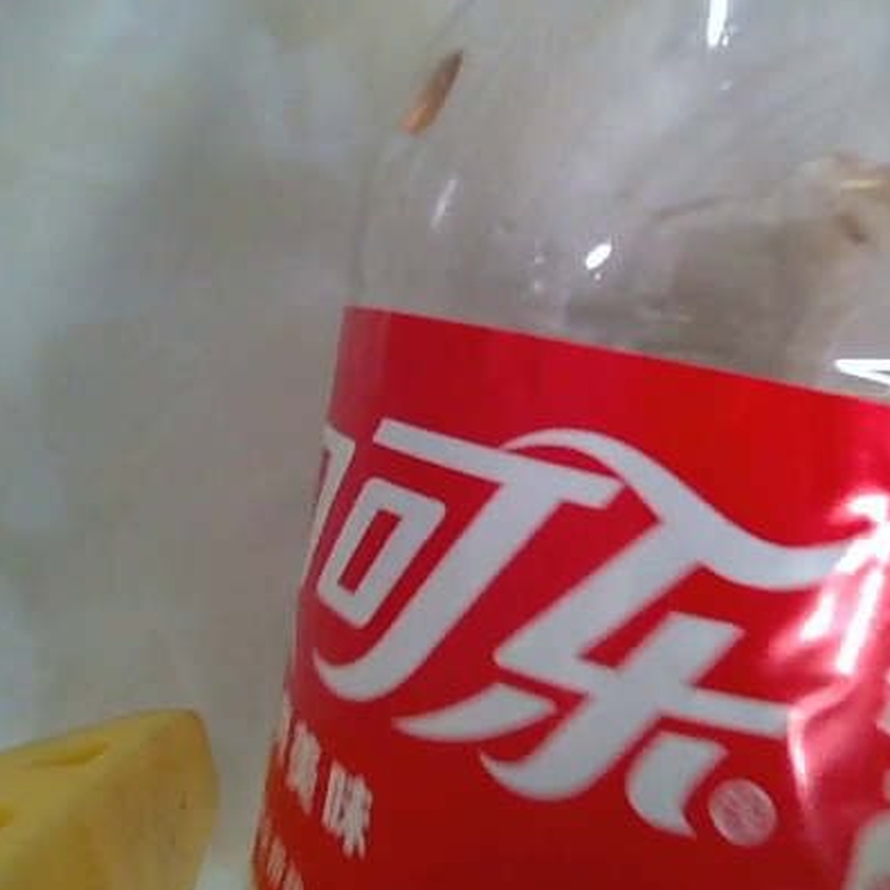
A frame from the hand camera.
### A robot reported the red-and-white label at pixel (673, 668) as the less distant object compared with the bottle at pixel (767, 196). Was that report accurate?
yes

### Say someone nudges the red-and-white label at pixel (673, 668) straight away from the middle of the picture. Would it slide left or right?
right

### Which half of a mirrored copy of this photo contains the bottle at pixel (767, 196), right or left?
left

